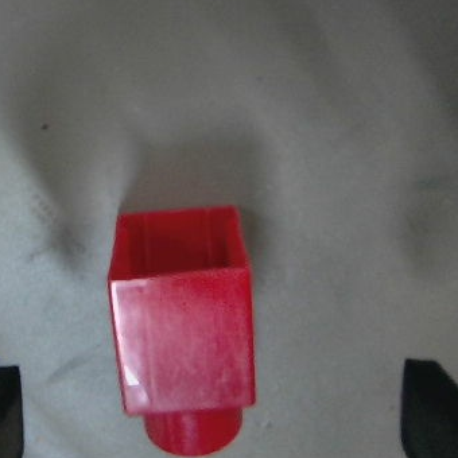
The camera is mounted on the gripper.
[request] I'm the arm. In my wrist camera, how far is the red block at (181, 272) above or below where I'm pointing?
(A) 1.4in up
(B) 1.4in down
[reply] A
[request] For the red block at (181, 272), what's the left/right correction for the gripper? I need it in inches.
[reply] 0.3in left
